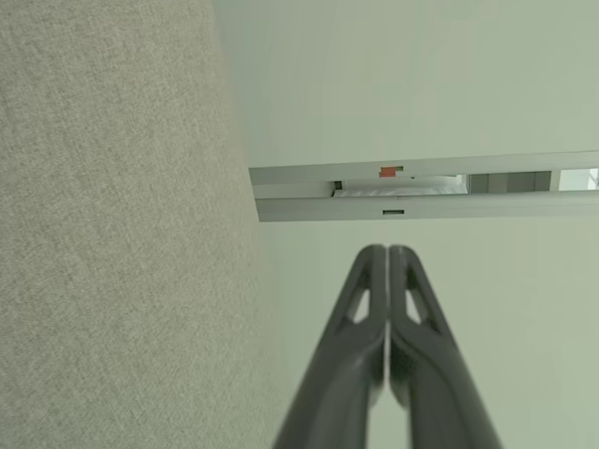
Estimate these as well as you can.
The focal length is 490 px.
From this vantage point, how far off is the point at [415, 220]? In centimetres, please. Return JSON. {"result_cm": 78.9}
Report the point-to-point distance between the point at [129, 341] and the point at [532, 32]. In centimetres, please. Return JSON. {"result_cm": 62.6}
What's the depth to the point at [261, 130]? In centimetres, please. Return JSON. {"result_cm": 75.7}
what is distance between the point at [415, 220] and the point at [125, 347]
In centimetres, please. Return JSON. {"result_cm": 61.0}
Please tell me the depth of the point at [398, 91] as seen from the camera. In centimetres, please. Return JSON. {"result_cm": 68.7}
